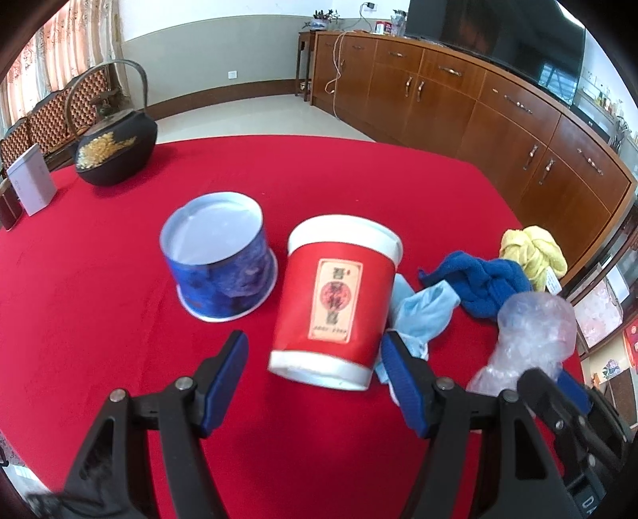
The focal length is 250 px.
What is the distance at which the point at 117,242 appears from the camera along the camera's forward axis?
0.636 feet

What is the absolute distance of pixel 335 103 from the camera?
62.48 inches

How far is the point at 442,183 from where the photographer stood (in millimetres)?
295

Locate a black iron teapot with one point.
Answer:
[116, 152]

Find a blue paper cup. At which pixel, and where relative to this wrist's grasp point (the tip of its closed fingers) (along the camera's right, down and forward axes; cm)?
(219, 256), offset (-5.1, -4.4, -0.2)

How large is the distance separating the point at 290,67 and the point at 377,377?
2.845 meters

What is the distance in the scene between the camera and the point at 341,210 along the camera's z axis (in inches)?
9.21

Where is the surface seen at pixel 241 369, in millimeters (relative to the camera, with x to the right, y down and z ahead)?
(-32, 44, 102)

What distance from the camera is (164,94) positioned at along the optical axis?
154.0 cm

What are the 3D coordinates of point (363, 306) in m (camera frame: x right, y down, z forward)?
(0.024, 0.016, 0.109)

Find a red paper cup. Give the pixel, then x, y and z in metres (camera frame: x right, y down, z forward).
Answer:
[335, 304], at (0.011, 0.014, 0.108)

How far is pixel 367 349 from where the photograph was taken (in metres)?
0.106

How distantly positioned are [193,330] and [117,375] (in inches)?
2.89

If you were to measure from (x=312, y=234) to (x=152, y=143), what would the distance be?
325 millimetres

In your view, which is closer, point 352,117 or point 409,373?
point 409,373

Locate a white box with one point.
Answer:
(32,180)

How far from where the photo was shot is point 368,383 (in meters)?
0.108

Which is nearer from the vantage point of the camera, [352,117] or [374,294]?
[374,294]

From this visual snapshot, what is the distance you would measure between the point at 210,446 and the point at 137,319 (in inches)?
4.28

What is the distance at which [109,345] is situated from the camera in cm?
13.2

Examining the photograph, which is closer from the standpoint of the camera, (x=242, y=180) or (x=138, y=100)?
(x=242, y=180)
